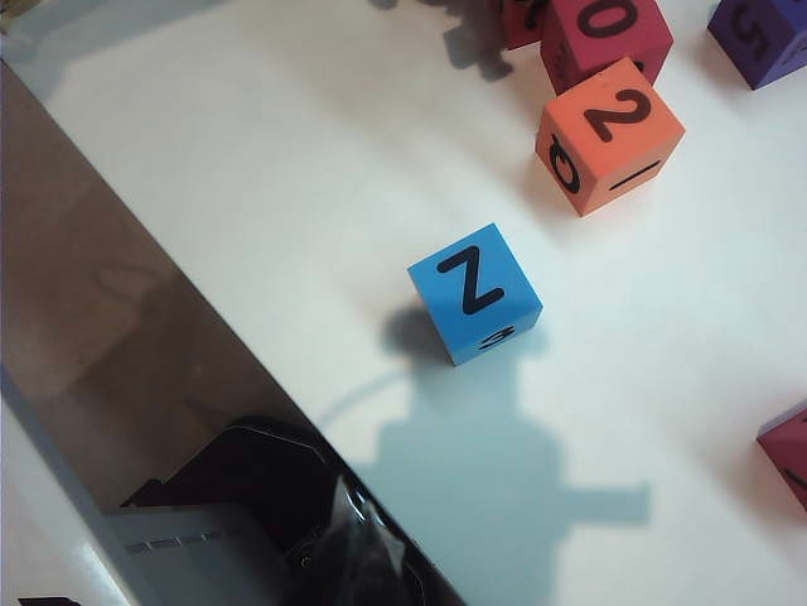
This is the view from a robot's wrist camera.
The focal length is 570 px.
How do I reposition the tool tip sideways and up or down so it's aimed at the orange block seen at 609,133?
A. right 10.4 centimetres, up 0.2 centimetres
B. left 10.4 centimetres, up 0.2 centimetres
A. right 10.4 centimetres, up 0.2 centimetres
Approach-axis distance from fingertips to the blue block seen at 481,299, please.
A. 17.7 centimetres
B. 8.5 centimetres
A. 17.7 centimetres
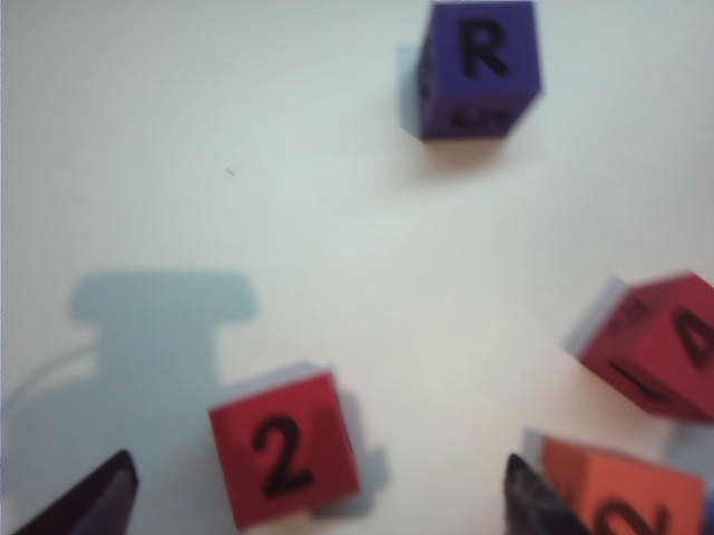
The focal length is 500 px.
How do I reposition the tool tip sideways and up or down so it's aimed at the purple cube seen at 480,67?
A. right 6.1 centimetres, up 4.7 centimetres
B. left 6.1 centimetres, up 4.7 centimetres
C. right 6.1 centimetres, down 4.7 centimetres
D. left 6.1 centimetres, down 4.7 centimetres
A. right 6.1 centimetres, up 4.7 centimetres
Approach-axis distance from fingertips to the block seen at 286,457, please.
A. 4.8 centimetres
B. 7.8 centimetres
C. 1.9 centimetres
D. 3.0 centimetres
B. 7.8 centimetres
